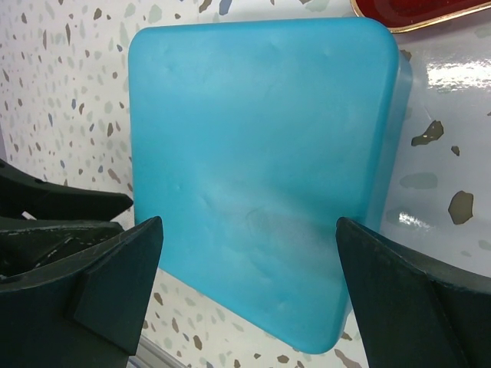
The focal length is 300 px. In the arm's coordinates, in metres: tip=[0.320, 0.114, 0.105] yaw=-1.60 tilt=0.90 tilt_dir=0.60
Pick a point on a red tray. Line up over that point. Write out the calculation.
Red tray: at (403, 15)
Going straight down, the gripper lands at: (278, 212)
Offset right in the picture ≈ 0.045 m
Offset up in the picture ≈ 0.110 m
Picture right, in the arm's axes = (cos(yaw), sin(yaw)) = (cos(-1.60), sin(-1.60)) = (-0.029, -1.000)
Picture up, in the arm's axes = (-sin(yaw), cos(yaw)) = (1.000, -0.029)
Move = offset right * picture right + offset up * picture up = 0.045 * (-0.029, -1.000) + 0.110 * (1.000, -0.029) = (0.109, -0.048) m
New position = tip + move = (0.320, 0.114) + (0.109, -0.048) = (0.429, 0.066) m
Length of the move = sqrt(0.109^2 + (-0.048)^2) = 0.119 m
Lined up before the move (within 0.02 m)? 0.119 >= 0.02, so no
